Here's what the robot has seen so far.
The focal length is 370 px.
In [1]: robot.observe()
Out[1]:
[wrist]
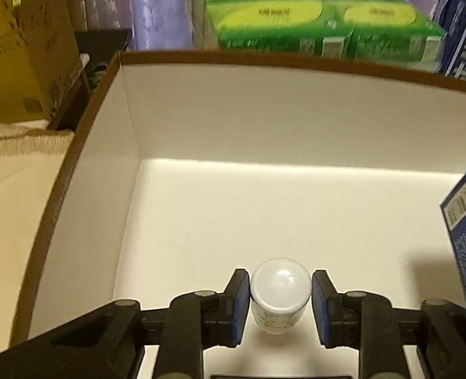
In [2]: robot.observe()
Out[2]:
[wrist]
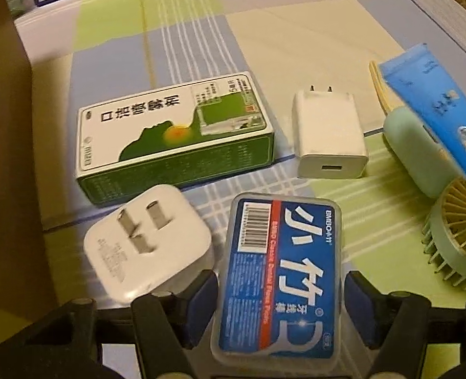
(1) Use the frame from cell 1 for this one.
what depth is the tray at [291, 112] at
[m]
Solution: Estimated at 0.282 metres.
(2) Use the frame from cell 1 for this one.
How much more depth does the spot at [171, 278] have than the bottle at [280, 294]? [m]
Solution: The spot at [171, 278] is 0.131 metres farther back.
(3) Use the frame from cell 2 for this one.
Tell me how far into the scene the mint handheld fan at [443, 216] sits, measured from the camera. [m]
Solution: Around 0.167 metres.
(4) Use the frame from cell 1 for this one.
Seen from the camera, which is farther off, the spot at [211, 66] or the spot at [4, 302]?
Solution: The spot at [4, 302] is further.
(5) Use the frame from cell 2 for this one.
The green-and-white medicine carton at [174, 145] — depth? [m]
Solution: Approximately 0.197 metres.
